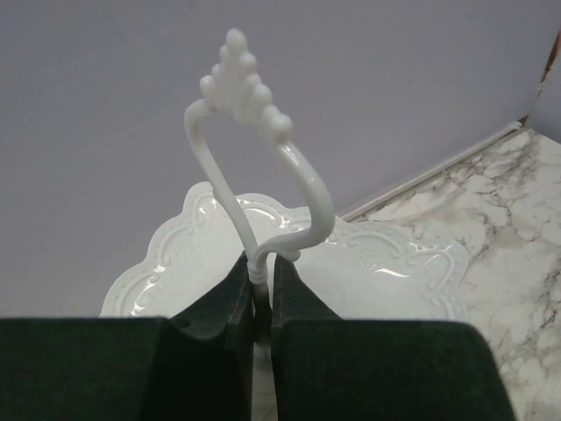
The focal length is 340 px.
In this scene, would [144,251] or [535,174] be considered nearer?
[144,251]

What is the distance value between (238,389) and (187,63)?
0.928 feet

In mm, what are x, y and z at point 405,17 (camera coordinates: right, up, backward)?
(132, 213, -368)

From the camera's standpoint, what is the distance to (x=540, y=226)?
18.01 inches

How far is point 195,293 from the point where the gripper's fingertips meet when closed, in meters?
0.047

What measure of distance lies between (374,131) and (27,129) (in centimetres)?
37.3

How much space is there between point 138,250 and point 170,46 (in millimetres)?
219

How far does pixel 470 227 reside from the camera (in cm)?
47.1

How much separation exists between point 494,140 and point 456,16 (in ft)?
0.865

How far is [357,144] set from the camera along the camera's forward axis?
452 mm

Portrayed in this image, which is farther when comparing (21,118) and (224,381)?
(21,118)

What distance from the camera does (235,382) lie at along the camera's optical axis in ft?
0.204

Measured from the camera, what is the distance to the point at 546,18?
491 mm

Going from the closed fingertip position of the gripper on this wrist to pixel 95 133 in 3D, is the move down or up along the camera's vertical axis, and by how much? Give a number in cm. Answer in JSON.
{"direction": "up", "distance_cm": 8.7}

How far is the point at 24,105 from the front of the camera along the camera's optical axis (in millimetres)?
249

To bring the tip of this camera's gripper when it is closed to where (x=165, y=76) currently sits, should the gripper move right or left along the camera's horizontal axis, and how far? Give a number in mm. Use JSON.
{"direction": "left", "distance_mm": 92}

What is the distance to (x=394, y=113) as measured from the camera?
451mm

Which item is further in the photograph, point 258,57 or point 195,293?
point 258,57

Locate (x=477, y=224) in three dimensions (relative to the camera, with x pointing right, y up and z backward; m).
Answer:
(0.269, -0.013, -0.472)

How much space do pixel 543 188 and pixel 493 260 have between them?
0.163 metres

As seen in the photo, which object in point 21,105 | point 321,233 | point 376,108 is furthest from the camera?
point 376,108

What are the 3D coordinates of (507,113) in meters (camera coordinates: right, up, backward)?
(0.387, 0.175, -0.586)

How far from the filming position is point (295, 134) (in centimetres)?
39.1

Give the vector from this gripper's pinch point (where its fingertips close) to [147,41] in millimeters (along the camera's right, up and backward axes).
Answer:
(-98, 153, -114)

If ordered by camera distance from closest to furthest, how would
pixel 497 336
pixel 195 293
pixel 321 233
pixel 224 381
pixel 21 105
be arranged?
pixel 224 381 → pixel 321 233 → pixel 195 293 → pixel 21 105 → pixel 497 336

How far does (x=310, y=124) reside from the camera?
393 millimetres

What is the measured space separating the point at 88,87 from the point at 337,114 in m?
0.258
